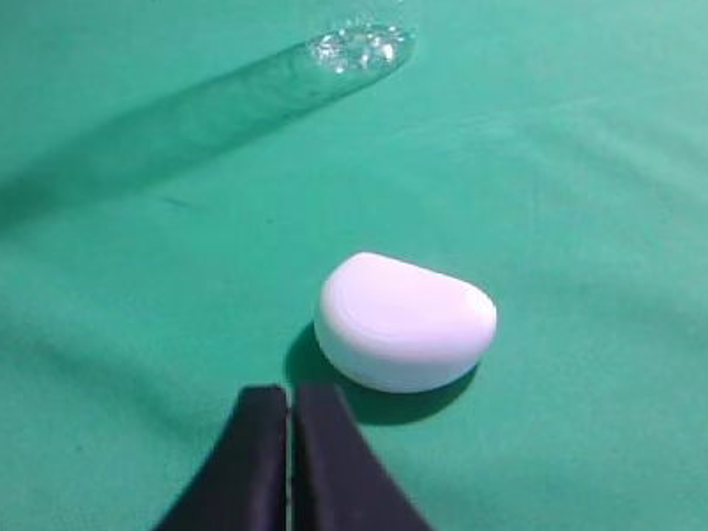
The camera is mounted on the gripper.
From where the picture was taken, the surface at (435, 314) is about 27.7 centimetres away.
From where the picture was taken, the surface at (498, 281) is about 32.1 centimetres away.
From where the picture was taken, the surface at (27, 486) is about 29.1 centimetres away.
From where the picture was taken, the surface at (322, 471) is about 9.3 centimetres away.
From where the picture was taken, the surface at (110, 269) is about 35.5 centimetres away.
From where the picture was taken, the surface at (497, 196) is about 35.2 centimetres away.
